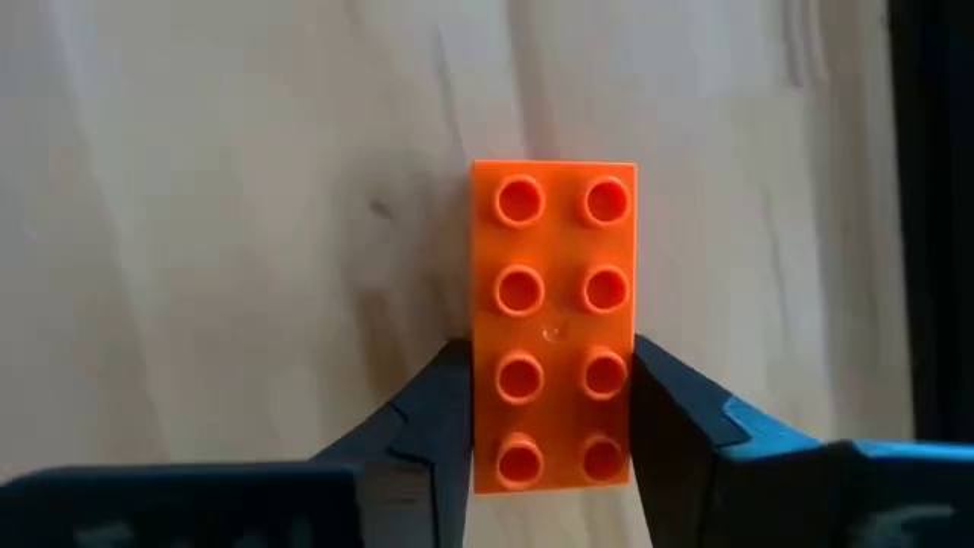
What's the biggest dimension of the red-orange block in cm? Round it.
6 cm
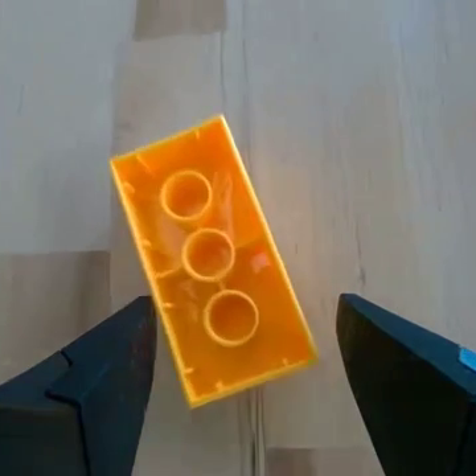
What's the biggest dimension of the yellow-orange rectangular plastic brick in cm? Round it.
6 cm
